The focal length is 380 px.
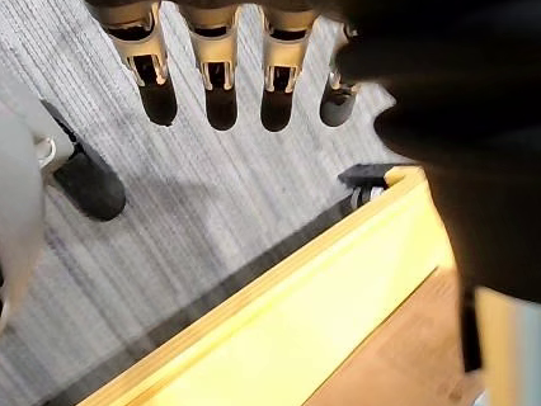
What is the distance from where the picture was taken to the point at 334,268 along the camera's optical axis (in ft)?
1.679

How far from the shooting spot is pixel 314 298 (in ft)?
1.644

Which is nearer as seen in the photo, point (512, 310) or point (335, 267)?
point (512, 310)

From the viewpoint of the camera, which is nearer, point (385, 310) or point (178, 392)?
point (178, 392)

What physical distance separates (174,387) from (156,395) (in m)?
0.020

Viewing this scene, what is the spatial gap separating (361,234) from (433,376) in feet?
0.586

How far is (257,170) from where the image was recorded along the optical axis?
0.668 m

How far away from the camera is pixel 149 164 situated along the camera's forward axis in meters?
0.584

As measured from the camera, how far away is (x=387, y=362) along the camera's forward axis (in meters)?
0.476

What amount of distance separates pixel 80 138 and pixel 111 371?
0.351 m

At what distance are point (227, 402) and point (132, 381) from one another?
11.4cm

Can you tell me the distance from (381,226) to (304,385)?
230 millimetres

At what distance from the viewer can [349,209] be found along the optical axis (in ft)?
2.490

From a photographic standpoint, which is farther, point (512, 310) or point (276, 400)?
point (276, 400)

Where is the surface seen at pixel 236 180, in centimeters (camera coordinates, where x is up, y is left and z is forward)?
(3.8, 5.7, 65.1)

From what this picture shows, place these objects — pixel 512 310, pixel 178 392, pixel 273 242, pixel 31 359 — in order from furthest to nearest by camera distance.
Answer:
pixel 273 242 → pixel 31 359 → pixel 178 392 → pixel 512 310

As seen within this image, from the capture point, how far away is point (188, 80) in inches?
23.65

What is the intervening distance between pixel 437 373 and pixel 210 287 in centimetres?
34.7

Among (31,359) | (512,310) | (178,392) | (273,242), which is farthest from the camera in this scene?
(273,242)

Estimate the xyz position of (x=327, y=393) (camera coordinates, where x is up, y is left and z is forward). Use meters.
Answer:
(-0.230, -0.067, 0.480)

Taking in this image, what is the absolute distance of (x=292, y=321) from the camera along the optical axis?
49.1 centimetres

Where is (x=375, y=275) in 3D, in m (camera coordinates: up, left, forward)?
(-0.099, -0.142, 0.539)

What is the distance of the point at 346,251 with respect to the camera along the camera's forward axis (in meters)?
0.518
